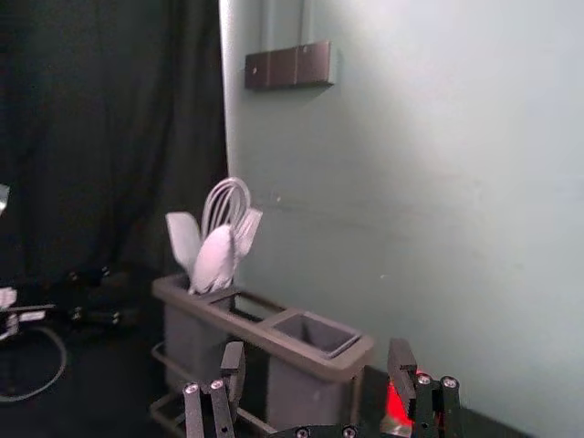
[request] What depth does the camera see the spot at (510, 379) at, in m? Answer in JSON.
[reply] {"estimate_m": 0.705}
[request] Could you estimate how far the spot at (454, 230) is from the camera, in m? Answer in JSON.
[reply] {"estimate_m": 0.721}
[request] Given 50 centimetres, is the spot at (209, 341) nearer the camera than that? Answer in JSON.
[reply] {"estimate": true}
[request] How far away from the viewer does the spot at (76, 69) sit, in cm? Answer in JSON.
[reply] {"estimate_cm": 76.0}
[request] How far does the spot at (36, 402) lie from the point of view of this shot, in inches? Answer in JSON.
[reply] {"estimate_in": 16.3}
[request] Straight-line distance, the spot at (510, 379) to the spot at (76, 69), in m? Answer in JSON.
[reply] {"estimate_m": 1.099}
